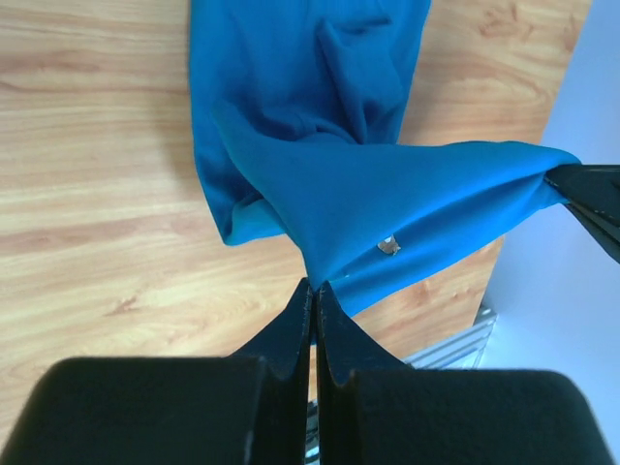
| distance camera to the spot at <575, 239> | 533 millimetres. |
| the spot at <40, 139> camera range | 204 millimetres. |
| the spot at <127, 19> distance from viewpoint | 202 millimetres. |
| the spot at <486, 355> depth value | 700 millimetres. |
